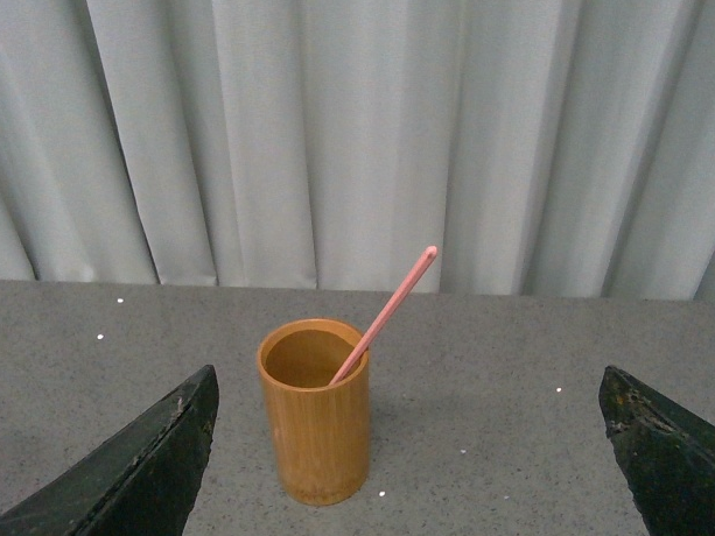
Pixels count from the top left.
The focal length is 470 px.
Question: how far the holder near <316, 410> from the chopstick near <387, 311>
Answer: roughly 3.3 inches

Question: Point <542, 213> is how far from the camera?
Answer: roughly 24.6 inches

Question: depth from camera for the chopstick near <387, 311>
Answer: roughly 12.5 inches

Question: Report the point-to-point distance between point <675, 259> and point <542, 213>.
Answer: roughly 7.4 inches

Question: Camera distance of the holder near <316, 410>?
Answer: roughly 12.4 inches

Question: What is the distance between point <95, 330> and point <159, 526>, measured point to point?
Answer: roughly 22.2 inches

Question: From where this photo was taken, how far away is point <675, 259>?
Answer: roughly 24.2 inches

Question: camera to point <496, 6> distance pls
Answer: roughly 19.2 inches

